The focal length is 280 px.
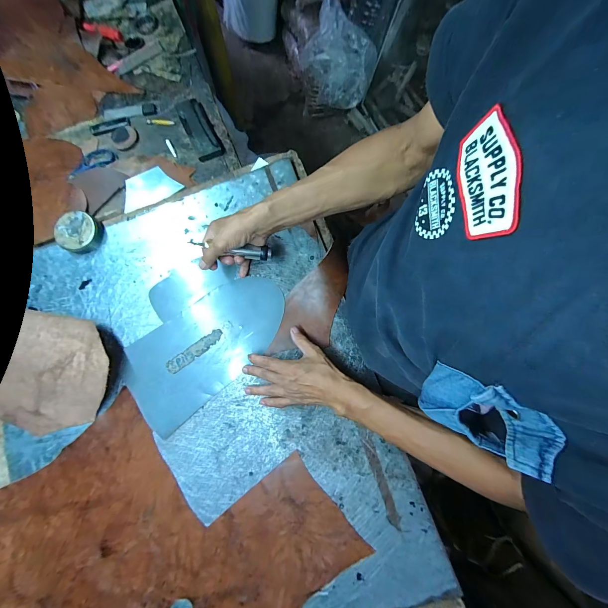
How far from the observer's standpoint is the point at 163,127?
0.602m

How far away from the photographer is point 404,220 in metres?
0.298

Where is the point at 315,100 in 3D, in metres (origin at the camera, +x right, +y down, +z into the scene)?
(0.060, -1.095, 1.496)

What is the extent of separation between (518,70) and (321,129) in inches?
69.64

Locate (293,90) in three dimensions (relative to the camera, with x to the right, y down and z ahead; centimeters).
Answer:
(-6.1, -127.7, 165.9)

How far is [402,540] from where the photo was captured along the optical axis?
42.7cm

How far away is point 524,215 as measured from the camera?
17.1 centimetres

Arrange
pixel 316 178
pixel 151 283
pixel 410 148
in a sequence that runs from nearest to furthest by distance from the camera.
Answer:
pixel 410 148 → pixel 316 178 → pixel 151 283

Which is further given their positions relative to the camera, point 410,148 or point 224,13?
point 224,13

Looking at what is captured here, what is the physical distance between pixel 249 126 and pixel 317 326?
157.7 cm

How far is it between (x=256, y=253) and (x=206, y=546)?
1.529ft

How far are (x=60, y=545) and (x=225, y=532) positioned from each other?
0.262m

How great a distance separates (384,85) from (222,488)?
1872 mm

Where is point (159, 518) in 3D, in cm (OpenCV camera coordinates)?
(-23.1, 34.4, 44.5)

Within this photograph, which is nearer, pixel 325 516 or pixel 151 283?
pixel 325 516

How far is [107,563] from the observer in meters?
0.431

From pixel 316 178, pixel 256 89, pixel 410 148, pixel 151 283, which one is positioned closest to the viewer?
pixel 410 148

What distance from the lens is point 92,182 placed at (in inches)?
22.36

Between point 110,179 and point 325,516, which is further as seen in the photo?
point 110,179

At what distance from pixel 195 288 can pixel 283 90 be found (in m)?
1.666

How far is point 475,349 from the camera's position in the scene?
9.10 inches

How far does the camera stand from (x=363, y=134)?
158.6cm

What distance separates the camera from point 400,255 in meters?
0.300
